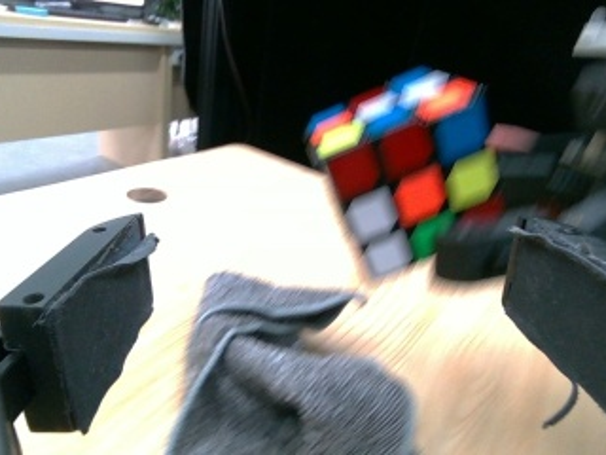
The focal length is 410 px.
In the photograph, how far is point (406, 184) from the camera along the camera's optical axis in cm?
18.4

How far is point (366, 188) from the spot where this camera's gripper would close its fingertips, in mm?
77

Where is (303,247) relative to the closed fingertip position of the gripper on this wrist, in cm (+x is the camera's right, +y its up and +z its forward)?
(-0.4, -1.4, 32.1)

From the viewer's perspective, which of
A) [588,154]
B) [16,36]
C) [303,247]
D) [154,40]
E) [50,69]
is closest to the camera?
[588,154]

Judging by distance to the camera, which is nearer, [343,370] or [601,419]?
[343,370]

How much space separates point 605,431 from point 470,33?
1.06 metres

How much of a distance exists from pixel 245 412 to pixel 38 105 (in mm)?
1623

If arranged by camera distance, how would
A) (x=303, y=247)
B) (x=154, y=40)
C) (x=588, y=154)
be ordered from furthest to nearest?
(x=154, y=40) > (x=303, y=247) > (x=588, y=154)

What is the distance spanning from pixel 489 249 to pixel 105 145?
234.2 centimetres

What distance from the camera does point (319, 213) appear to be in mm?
514

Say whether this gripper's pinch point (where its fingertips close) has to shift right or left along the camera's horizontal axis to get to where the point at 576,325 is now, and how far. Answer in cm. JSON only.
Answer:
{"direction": "right", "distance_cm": 4.7}

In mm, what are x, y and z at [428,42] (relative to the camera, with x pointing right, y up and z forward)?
(351, 516, 1160)

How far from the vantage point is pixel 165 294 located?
1.082 ft

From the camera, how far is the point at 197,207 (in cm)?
47.5

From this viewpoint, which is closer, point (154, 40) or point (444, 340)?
point (444, 340)

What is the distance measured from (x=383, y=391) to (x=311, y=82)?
1342 mm

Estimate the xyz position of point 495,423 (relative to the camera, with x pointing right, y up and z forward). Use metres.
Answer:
(0.125, -0.128, 0.273)

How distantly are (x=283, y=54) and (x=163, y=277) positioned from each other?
126.4cm

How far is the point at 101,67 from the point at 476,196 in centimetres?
175.0

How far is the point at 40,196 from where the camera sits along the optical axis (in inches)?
17.21

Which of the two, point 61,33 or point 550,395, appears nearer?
point 550,395

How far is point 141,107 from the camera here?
1.79 m

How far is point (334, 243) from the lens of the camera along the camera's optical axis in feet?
1.48

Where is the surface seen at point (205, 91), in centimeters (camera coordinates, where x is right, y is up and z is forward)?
(-35.8, 49.5, 148.8)

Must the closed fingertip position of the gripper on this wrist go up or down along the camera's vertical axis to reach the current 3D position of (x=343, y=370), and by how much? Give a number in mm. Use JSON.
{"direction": "down", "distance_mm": 60}

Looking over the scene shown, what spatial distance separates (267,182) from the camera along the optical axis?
0.57 m

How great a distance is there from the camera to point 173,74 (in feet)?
5.97
